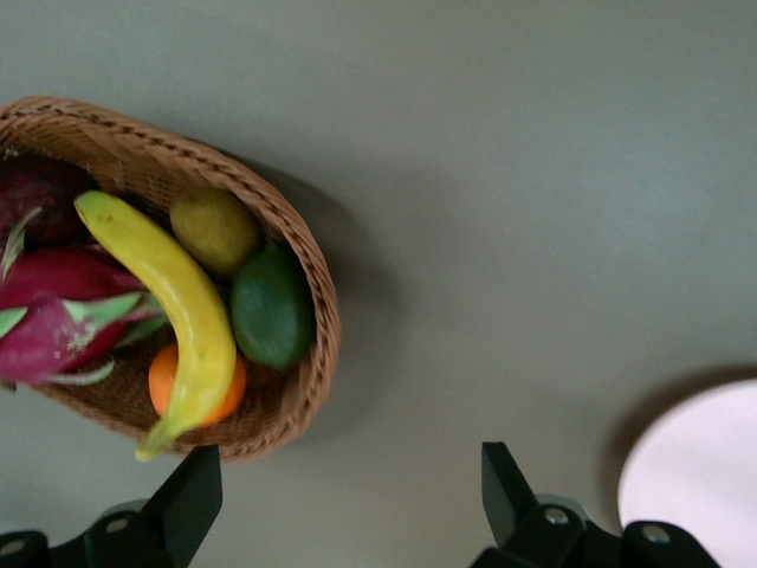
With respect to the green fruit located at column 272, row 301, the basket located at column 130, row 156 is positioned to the left in the frame.
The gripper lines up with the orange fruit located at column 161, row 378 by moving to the left.
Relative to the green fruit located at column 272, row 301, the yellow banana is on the left in the image.
